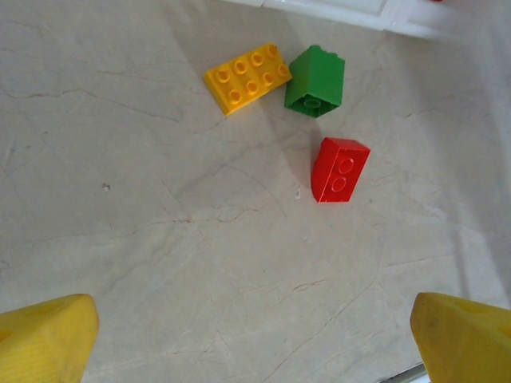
Operator: Would shifting the red brick at column 339, row 169 to the left, in the camera's view, reduce its clearance from the yellow brick at column 248, row 77?
Robot: yes
Operator: Does a tool sliding straight from the red brick at column 339, row 169 to the yellow brick at column 248, row 77 move toward the image's right edge?
Robot: no
Operator: With image rows numbered from the top starting at zero, is the row number of the red brick at column 339, row 169 smaller than that of the green brick at column 315, row 79?
Robot: no
